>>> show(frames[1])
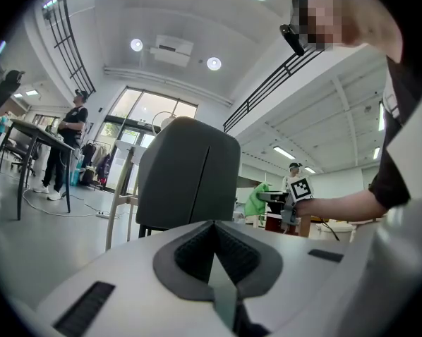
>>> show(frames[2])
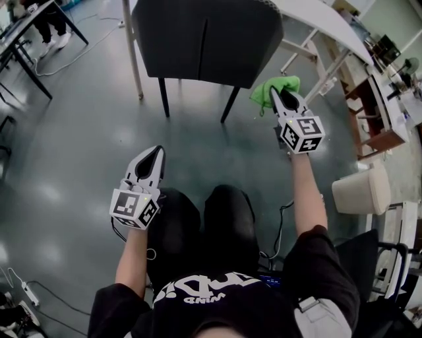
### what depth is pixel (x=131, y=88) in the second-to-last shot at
3.5 metres

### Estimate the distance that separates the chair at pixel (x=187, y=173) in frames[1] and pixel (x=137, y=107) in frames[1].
5.1 metres

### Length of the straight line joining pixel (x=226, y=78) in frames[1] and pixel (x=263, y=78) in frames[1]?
1.6 metres

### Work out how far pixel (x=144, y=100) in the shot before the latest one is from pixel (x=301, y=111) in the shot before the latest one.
5.6 metres

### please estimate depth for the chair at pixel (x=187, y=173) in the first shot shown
0.4 metres

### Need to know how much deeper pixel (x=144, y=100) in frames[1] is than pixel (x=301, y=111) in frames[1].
1.8 metres

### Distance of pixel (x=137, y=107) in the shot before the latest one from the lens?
3.6 metres

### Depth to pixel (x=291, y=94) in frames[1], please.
1.4 metres

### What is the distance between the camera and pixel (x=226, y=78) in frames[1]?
3.6 metres

